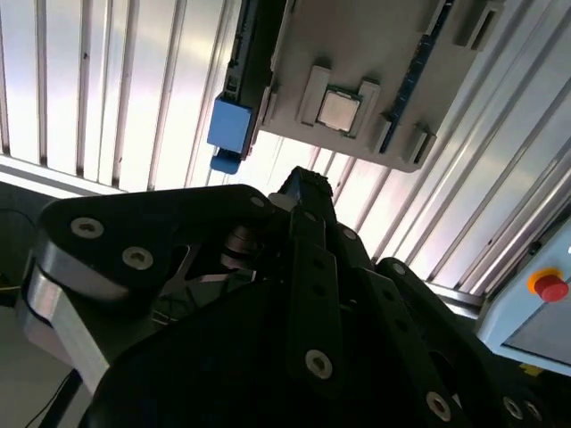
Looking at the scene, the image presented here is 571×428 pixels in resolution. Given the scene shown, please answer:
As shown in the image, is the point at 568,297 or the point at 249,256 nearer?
the point at 249,256

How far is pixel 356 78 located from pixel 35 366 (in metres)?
1.76

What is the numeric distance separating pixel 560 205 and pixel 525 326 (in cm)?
15.5

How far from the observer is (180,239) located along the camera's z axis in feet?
0.30

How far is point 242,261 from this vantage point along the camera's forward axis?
11.0 cm

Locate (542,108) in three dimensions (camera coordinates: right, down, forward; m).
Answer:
(0.250, -0.101, 0.339)

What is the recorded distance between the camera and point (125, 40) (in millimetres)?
324

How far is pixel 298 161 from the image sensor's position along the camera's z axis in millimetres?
378

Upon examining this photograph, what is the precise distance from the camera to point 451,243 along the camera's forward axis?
0.42 m

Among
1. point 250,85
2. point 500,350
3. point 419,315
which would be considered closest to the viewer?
point 419,315

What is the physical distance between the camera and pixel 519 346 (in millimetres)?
450

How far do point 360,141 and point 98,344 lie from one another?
1.060ft

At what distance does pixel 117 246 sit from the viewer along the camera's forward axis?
7.3cm

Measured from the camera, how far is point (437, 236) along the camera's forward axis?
0.42m

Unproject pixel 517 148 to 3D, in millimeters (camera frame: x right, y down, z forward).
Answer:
(240, -66, 360)

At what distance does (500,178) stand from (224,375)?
404 mm

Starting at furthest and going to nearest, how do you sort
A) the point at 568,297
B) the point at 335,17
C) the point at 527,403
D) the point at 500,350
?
1. the point at 500,350
2. the point at 568,297
3. the point at 335,17
4. the point at 527,403

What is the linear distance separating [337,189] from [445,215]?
0.13 meters

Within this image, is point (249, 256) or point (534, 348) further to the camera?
point (534, 348)

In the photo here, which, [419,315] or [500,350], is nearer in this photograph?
[419,315]

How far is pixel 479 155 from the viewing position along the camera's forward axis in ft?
1.20

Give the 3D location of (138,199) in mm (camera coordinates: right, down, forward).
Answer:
(-37, -3, 90)

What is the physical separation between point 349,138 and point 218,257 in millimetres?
265
